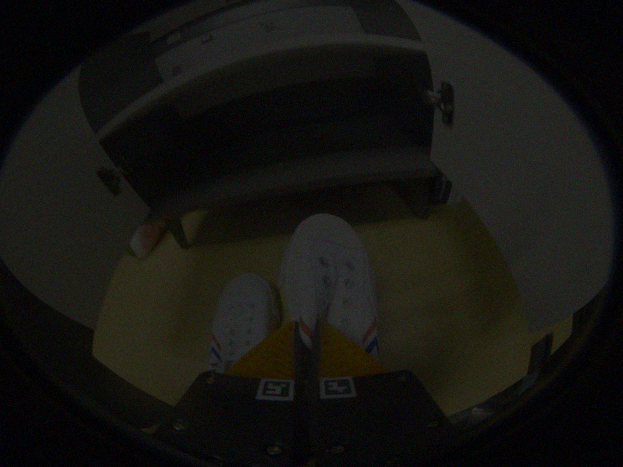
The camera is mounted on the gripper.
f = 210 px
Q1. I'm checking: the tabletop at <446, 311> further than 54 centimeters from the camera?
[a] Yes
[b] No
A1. b

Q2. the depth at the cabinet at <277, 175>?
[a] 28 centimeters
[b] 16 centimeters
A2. a

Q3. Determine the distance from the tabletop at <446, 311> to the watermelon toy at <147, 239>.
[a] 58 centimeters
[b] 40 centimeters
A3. a

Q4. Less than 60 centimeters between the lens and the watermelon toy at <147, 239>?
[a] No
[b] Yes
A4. b

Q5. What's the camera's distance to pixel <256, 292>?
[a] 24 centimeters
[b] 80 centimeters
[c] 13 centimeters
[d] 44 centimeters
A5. a

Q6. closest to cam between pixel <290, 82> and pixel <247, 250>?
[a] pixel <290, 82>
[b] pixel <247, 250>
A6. b

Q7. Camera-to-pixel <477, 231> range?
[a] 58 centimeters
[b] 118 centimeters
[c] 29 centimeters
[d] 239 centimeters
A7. c

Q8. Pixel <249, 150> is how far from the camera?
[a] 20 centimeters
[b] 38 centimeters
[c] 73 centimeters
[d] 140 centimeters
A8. b

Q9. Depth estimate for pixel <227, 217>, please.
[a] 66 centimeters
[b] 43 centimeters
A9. b

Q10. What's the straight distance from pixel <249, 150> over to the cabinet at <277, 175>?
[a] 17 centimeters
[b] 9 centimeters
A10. a

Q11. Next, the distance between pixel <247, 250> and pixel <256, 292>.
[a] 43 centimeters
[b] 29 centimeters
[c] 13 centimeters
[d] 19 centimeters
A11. c

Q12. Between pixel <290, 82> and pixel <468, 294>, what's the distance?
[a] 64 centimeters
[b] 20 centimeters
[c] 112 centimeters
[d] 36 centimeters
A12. a

